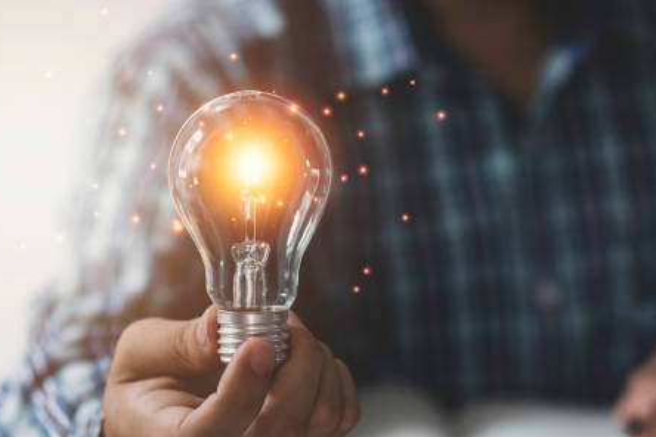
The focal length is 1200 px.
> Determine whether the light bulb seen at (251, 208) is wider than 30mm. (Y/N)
Y
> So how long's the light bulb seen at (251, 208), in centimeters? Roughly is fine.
About 9cm
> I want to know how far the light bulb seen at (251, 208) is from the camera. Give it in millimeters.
About 419mm
